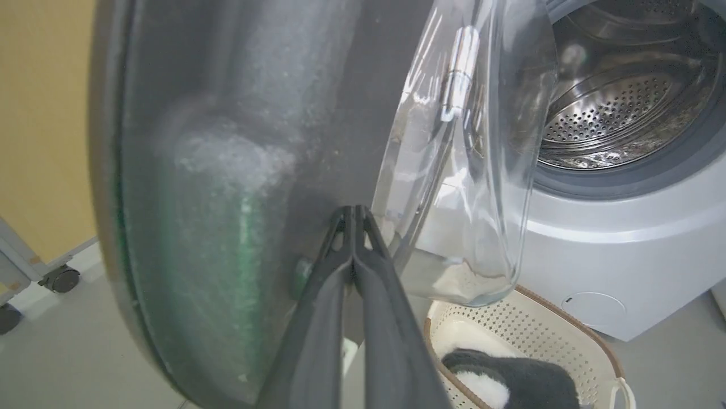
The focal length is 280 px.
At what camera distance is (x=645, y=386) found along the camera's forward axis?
52.4 cm

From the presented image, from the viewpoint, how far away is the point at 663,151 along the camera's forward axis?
1.350ft

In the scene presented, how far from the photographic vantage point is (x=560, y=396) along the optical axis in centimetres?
39.7

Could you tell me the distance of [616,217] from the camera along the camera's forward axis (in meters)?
0.459

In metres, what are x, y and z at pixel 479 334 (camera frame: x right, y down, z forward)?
(0.263, 0.302, 0.598)

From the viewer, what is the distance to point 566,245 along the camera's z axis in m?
0.511

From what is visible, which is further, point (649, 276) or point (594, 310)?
point (594, 310)

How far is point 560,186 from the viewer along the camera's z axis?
479 mm

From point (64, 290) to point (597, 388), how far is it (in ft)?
3.618

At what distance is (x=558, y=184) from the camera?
1.573ft

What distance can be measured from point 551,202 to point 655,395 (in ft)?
1.550

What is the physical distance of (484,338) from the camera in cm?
59.1

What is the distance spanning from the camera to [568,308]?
1.946ft

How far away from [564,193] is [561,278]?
0.649ft

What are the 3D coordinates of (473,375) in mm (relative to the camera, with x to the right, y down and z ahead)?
(178, 281, 424)

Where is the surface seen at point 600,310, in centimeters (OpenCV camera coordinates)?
(51.0, 24.1, 55.8)

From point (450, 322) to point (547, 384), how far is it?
0.218m

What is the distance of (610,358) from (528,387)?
6.03 inches

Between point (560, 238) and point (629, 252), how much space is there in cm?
11.1
